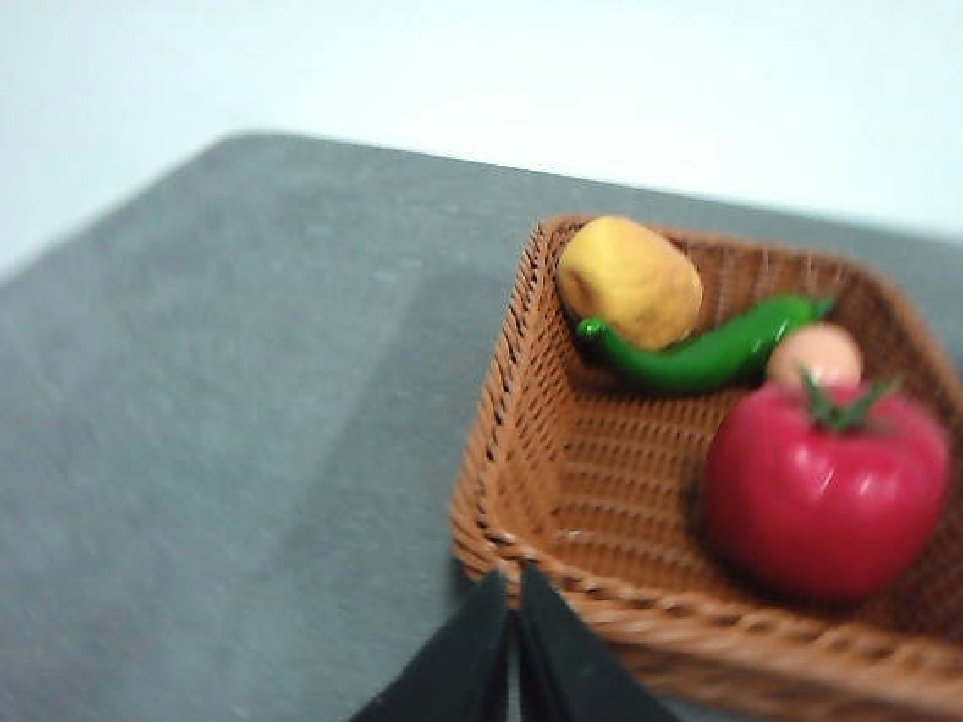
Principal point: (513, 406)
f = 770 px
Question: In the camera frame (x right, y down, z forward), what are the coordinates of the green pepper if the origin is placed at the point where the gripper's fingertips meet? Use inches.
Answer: [3.9, -2.3, 10.2]

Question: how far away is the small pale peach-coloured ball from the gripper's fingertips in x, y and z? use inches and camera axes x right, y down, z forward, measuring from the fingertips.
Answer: [5.6, -2.2, 9.6]

